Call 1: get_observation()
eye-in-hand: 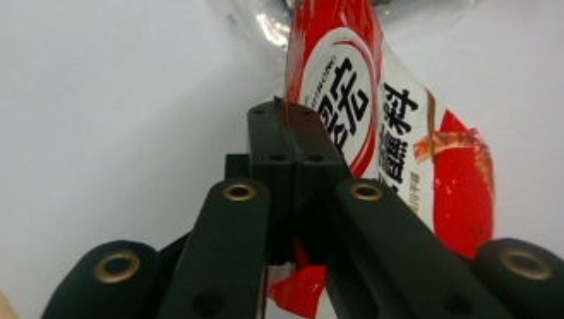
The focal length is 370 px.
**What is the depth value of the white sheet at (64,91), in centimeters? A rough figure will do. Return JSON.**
{"result_cm": 25}

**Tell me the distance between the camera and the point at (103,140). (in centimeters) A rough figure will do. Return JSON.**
{"result_cm": 24}

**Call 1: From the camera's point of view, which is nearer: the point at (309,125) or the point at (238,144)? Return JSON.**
{"result": "point at (309,125)"}

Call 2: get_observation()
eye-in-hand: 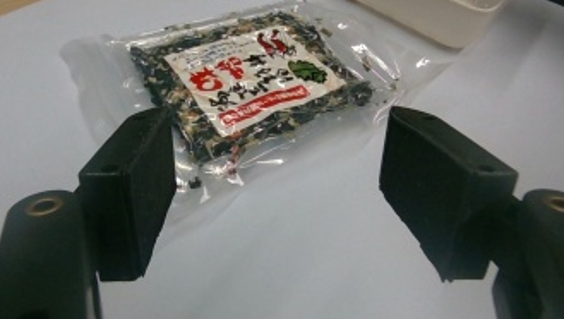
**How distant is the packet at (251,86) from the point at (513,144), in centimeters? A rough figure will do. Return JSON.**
{"result_cm": 23}

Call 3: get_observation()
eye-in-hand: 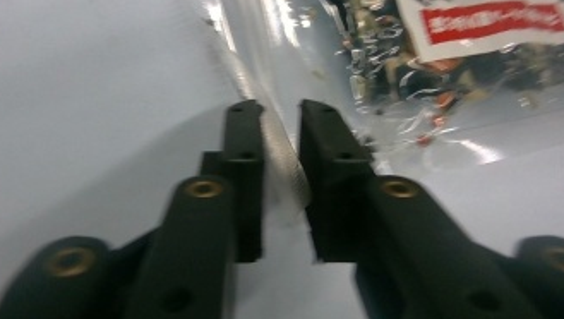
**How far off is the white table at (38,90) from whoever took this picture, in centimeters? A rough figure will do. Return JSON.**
{"result_cm": 9}

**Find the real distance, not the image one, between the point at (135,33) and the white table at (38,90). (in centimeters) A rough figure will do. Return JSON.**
{"result_cm": 3}

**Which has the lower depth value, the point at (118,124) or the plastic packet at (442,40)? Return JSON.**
{"result": "point at (118,124)"}

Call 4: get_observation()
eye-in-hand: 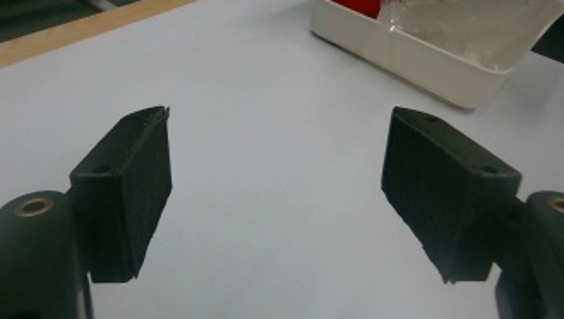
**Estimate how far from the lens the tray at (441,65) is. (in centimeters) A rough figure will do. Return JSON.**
{"result_cm": 37}

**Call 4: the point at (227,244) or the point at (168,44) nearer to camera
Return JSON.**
{"result": "point at (227,244)"}

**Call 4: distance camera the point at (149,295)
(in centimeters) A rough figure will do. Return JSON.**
{"result_cm": 20}

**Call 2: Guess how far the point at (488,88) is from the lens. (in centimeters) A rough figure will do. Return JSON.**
{"result_cm": 37}

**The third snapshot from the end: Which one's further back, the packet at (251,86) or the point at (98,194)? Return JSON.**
{"result": "packet at (251,86)"}

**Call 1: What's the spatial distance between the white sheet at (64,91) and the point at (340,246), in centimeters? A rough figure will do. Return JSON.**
{"result_cm": 25}

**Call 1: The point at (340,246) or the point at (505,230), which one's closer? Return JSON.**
{"result": "point at (340,246)"}

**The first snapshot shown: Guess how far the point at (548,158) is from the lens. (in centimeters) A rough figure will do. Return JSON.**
{"result_cm": 27}

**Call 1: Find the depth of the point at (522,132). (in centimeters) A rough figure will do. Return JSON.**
{"result_cm": 28}

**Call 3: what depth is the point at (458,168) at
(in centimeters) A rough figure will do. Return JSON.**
{"result_cm": 14}

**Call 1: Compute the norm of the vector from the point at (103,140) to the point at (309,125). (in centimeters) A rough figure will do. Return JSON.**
{"result_cm": 19}

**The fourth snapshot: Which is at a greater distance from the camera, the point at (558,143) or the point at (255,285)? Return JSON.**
{"result": "point at (558,143)"}

